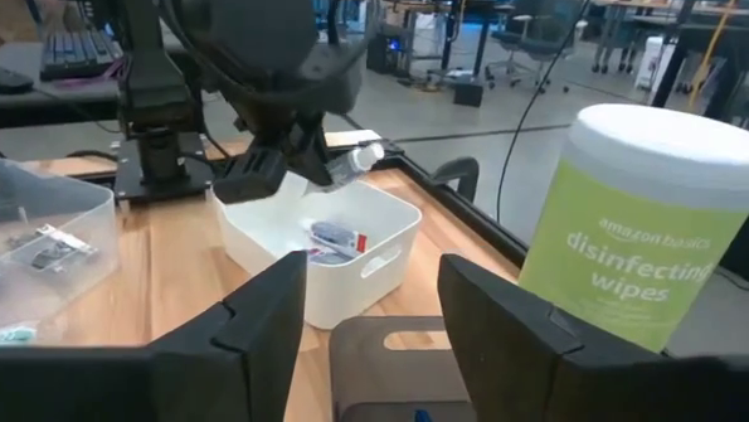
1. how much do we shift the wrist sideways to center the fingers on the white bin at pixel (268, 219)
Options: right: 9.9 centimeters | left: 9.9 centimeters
left: 9.9 centimeters
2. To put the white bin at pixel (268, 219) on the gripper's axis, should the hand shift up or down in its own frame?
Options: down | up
down
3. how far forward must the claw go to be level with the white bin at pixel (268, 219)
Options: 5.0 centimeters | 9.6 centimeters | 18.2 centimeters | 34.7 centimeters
34.7 centimeters
